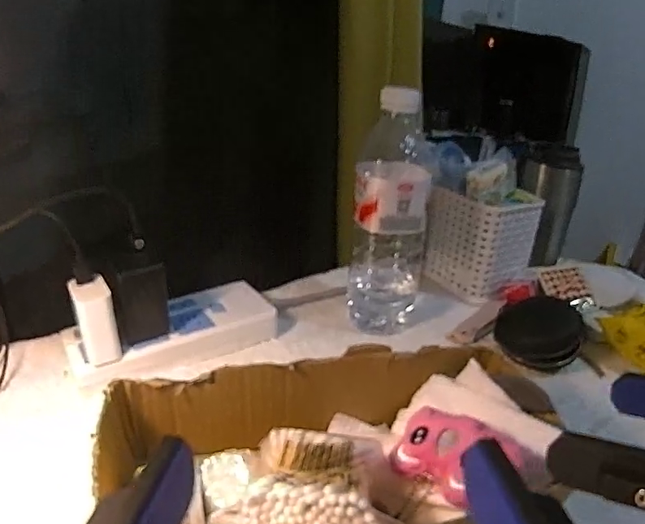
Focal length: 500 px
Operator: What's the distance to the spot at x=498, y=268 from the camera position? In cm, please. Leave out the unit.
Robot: 52.5
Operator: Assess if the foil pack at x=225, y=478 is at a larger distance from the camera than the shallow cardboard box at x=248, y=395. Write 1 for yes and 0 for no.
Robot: 0
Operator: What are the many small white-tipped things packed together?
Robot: Cotton swabs
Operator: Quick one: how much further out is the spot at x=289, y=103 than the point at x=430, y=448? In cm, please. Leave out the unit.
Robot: 82.2
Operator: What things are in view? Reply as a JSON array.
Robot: ["plastic bottle", "white basket", "power strip", "white plug adapter", "black plug adapter", "cardboard box", "cotton swabs", "pink object", "metal flask", "round black case", "yellow packet", "curtain"]
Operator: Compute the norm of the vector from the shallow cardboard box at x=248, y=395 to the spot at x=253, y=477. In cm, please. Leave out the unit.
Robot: 6.2
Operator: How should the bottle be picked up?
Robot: Grip gently around the middle, keeping it upright.
